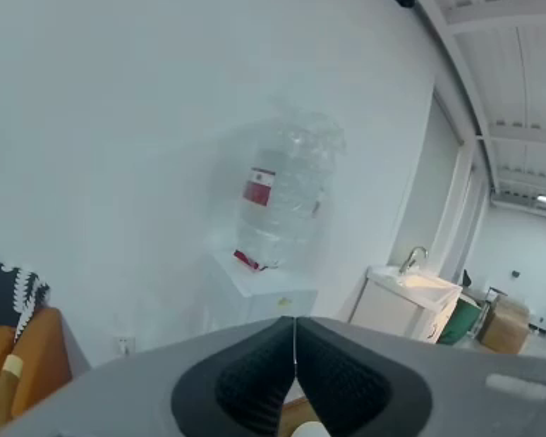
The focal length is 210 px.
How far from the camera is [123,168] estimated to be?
59.1 centimetres

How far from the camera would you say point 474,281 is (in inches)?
136.41

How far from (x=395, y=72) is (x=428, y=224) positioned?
5.905 feet

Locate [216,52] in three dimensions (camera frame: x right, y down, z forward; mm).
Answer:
(-205, -566, 615)

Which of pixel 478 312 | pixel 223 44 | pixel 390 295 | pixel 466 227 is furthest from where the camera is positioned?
pixel 466 227

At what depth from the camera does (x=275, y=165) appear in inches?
23.37

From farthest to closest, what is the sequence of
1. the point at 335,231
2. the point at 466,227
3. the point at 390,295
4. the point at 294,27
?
the point at 466,227
the point at 390,295
the point at 335,231
the point at 294,27

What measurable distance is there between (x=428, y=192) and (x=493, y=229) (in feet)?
12.181

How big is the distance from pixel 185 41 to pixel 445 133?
269.1 centimetres

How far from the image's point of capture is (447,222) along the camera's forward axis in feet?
7.776

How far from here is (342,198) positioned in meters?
1.048

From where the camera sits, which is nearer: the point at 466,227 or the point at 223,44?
the point at 223,44

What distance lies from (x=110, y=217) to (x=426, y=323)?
5.238ft

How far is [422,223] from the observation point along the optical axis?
78.51 inches

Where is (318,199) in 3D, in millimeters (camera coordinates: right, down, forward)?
(139, -59, 646)

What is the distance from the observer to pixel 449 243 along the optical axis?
2368 mm

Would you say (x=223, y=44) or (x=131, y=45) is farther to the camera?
(x=223, y=44)

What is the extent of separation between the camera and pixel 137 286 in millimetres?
694

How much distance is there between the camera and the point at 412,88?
3.831 feet

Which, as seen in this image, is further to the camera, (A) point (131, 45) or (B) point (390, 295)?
(B) point (390, 295)

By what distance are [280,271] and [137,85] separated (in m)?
0.764

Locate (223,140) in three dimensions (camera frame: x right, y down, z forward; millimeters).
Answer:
(-175, -273, 716)

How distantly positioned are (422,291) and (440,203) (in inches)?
60.38
